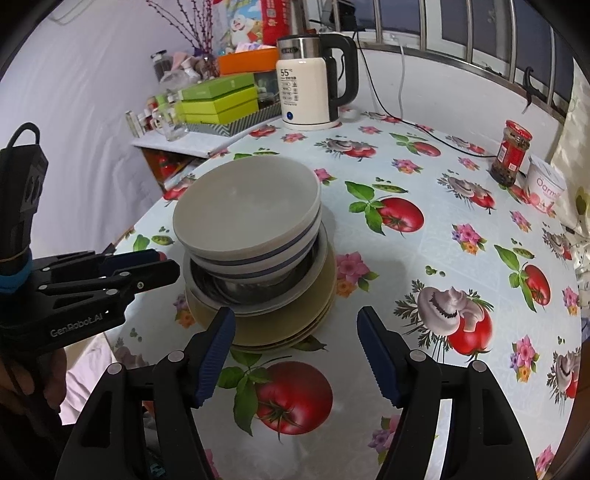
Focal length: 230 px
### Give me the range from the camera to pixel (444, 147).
about 39.9 cm

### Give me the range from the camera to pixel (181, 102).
about 55.8 cm

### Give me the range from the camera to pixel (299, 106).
about 43.5 cm

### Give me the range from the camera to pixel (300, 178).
about 16.3 cm

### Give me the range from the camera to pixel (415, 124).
about 47.5 cm

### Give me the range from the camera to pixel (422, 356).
about 7.1 cm

